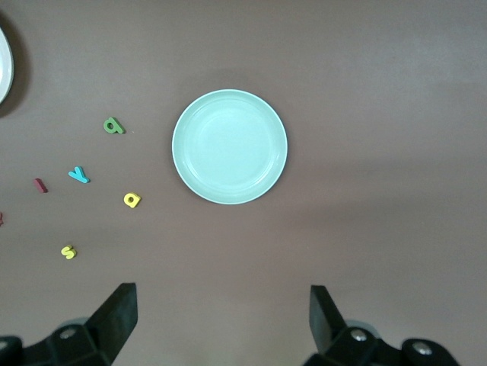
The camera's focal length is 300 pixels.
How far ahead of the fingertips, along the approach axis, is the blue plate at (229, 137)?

approximately 373 mm

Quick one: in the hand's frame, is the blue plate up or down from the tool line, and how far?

up: 100 mm

